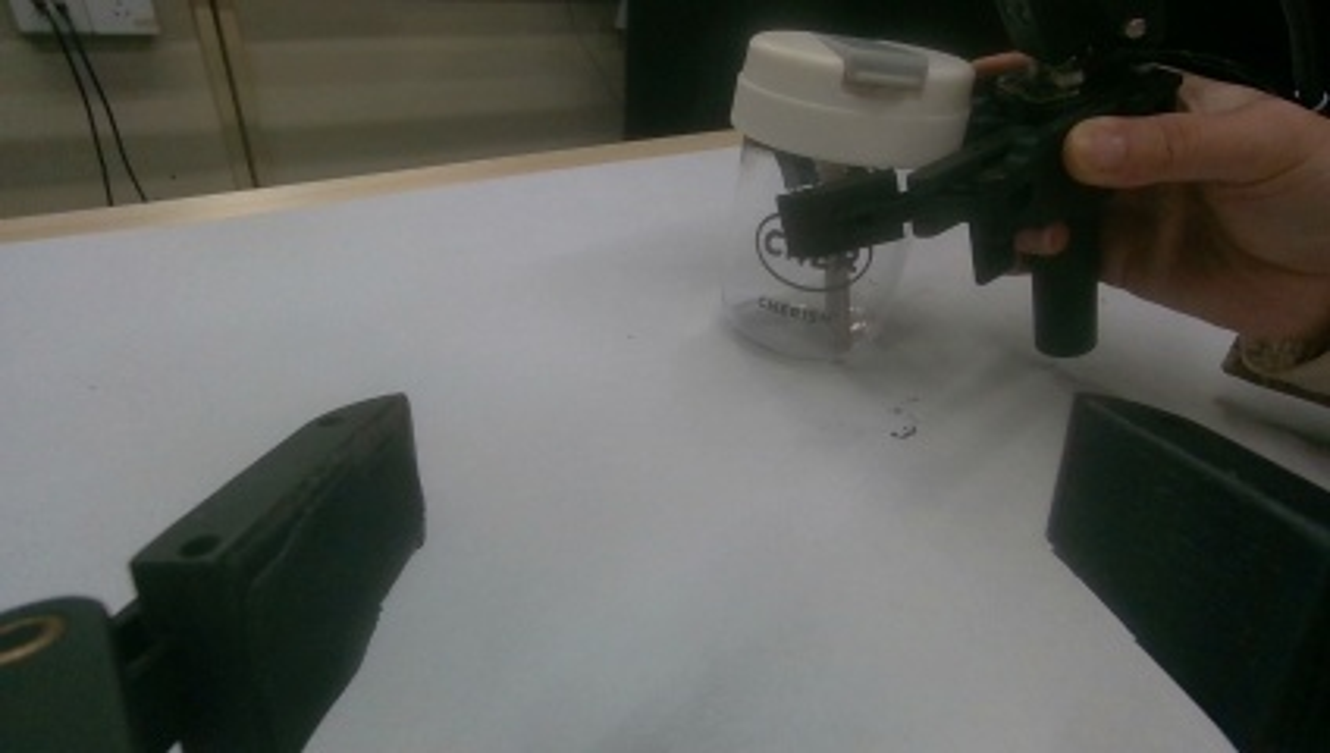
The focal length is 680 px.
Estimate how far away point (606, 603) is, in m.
0.173
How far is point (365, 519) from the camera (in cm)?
7.6
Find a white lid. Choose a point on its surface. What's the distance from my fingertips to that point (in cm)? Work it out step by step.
Where the fingertips would meet: pixel (723, 422), depth ≈ 11.4 cm
White lid: pixel (848, 101), depth ≈ 21.1 cm
Forward = object depth - fingertip depth = 21.1 - 11.4 = 9.7 cm
Right of the fingertips ≈ 4.7 cm
Down from the fingertips ≈ -9.3 cm
Total distance = sqrt(forward^2 + right^2 + down^2) = sqrt(9.7^2 + 4.7^2 + (-9.3)^2) = 14.2 cm
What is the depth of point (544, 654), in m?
0.160
